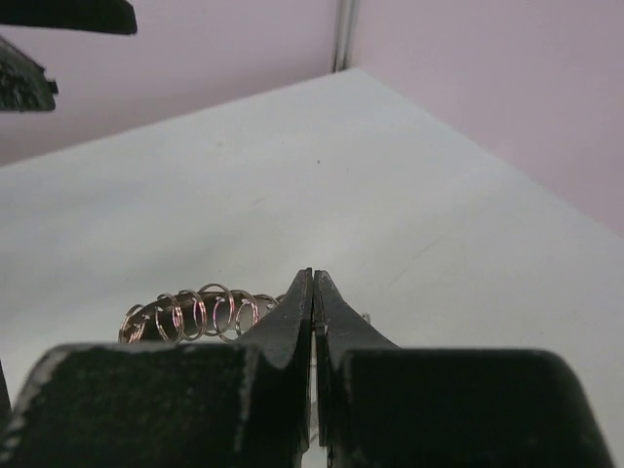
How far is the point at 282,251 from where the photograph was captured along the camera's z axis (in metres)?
0.459

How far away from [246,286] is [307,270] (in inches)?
11.36

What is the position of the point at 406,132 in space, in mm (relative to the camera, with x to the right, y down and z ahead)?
(155, -181, 658)

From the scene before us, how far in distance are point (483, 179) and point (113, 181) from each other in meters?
0.539

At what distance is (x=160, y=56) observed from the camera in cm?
60.0

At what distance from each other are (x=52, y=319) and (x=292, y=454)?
0.401 metres

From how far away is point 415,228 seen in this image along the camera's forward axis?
0.507m

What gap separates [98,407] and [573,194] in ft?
2.148

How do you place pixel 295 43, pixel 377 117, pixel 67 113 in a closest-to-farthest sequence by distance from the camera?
pixel 67 113 → pixel 377 117 → pixel 295 43

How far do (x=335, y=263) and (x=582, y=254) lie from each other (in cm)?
33.3

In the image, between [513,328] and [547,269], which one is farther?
[547,269]

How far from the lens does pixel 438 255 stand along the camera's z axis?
1.569 feet

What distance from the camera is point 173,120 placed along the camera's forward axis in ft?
2.025

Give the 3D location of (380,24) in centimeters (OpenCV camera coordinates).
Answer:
(12.0, -39.6, 70.7)

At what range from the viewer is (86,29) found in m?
0.186

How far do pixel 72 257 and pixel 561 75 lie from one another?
0.651m

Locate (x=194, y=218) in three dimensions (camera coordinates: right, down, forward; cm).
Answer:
(-15.3, -2.2, 48.0)

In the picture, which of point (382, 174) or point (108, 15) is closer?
point (108, 15)

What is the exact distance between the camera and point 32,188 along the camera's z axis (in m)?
0.490

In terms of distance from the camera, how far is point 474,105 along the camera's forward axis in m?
0.620

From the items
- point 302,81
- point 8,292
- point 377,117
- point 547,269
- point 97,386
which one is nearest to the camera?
point 97,386

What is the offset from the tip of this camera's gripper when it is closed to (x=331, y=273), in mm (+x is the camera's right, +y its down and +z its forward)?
(18, 26, 294)

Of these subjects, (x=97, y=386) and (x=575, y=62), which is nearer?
(x=97, y=386)

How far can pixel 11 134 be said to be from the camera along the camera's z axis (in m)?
0.544

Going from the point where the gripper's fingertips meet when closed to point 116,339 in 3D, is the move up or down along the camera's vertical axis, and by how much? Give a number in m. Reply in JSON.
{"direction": "down", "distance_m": 0.083}

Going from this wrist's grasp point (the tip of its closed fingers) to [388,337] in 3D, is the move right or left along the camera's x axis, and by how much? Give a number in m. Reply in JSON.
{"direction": "right", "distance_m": 0.076}

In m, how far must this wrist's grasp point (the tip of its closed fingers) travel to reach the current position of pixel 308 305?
0.044
